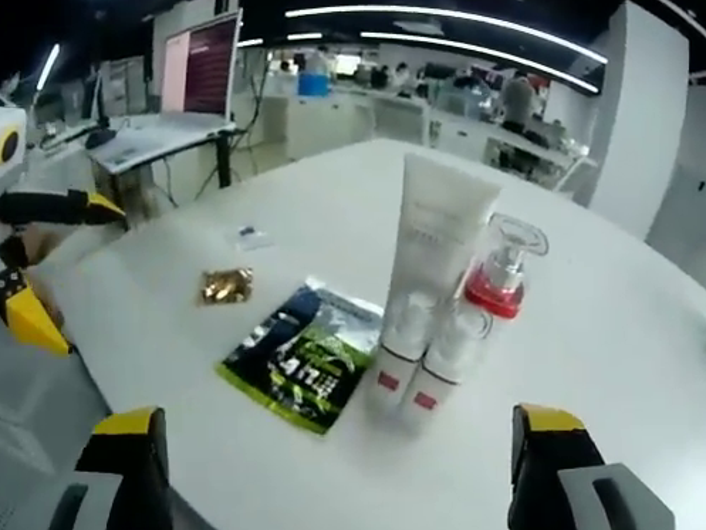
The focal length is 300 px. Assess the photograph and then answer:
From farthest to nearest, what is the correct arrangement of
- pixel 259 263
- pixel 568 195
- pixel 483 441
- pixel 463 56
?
pixel 463 56 > pixel 568 195 > pixel 259 263 > pixel 483 441

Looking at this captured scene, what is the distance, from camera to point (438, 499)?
16.6 centimetres

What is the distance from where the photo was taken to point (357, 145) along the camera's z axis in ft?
3.239

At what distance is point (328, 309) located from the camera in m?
0.319

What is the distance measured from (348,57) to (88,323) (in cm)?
576.2

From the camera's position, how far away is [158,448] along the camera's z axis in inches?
2.66

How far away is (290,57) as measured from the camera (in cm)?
431.9

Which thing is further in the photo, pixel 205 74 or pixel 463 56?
pixel 463 56

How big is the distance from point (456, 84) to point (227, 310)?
211.17 inches

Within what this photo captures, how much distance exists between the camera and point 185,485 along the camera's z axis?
0.150 metres

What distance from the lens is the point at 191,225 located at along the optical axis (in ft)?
1.466

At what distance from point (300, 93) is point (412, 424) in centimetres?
318.5

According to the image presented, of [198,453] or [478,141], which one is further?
[478,141]

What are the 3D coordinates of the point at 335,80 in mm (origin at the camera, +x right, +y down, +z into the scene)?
(-271, -3340, 4705)

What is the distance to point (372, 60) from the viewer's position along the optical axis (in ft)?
14.993

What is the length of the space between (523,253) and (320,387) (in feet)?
0.617

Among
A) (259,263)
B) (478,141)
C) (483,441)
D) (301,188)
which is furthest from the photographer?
(478,141)

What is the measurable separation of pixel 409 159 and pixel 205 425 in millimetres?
245

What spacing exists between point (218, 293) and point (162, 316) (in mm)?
72

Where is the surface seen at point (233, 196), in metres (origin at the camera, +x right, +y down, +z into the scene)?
(-0.233, -0.136, 0.550)

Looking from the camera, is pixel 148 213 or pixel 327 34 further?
pixel 327 34

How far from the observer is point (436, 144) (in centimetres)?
221.1

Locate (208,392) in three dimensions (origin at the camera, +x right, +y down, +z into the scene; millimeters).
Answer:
(-124, 109, 220)
